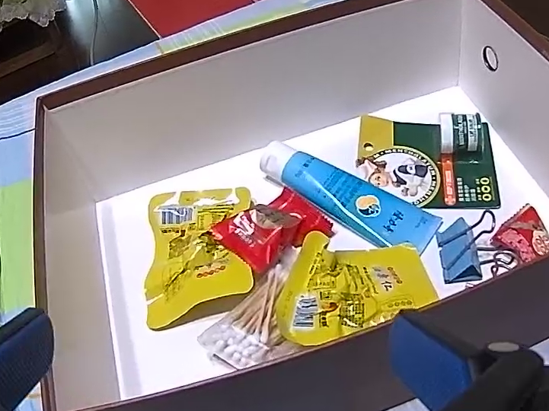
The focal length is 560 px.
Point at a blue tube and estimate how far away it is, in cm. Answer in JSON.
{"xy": [346, 195], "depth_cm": 40.1}
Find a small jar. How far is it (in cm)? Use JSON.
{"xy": [461, 132], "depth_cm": 40.9}
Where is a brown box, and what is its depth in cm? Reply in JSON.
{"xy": [308, 409], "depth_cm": 26.6}
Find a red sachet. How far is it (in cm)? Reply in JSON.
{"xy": [258, 230], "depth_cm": 38.3}
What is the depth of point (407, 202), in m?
0.406
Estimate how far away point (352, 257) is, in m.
0.366
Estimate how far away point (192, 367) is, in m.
0.350
